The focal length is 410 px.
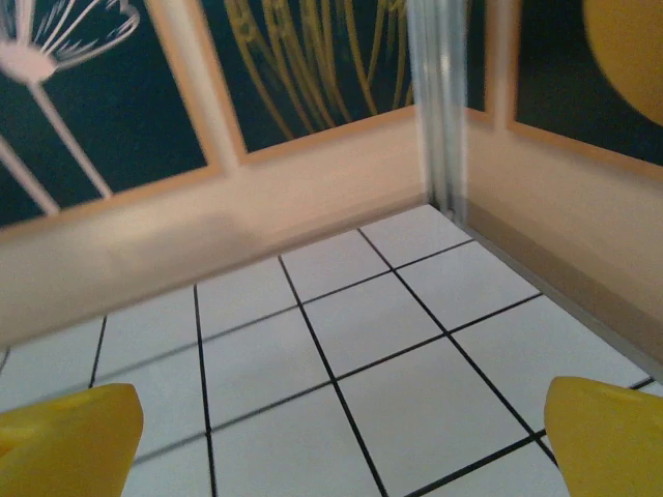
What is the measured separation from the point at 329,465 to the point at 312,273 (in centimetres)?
20.8

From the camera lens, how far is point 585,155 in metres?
0.332

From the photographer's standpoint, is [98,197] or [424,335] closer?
[424,335]

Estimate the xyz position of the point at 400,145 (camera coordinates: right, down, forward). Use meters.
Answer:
(0.085, -0.132, 0.503)

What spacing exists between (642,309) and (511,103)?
8.52 inches

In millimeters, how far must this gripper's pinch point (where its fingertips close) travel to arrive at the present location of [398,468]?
193

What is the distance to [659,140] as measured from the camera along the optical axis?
27.3cm

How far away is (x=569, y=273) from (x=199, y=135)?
391mm

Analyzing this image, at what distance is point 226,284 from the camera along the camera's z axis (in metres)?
0.448

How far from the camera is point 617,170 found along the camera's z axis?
307 mm

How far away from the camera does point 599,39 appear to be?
0.292 metres

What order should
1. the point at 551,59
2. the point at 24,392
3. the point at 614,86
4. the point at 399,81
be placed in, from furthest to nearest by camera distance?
the point at 399,81
the point at 24,392
the point at 551,59
the point at 614,86

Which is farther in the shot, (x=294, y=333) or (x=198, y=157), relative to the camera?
(x=198, y=157)

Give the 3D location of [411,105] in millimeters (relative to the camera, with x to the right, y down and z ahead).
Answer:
(96, -175, 484)

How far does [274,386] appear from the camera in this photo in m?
0.323

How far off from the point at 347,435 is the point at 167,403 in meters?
0.152

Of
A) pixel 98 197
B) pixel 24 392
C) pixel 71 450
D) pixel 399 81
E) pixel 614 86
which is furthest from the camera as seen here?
pixel 399 81

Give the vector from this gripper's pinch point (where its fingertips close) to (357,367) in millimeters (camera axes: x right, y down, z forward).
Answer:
(19, 56, 231)

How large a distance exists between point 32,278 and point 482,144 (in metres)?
0.510

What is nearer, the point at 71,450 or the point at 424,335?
the point at 71,450

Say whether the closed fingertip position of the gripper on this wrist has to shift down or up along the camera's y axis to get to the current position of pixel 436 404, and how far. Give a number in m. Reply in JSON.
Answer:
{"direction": "down", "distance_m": 0.071}

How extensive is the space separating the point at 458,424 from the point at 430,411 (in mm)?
20

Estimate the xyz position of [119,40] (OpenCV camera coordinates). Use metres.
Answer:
(-0.191, -0.192, 0.366)

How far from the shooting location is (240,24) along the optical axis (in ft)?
1.282

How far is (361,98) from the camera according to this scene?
1.515 ft

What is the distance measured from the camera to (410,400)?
29.1 cm

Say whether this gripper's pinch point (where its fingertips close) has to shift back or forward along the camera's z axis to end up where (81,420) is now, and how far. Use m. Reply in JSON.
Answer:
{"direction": "back", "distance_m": 0.020}
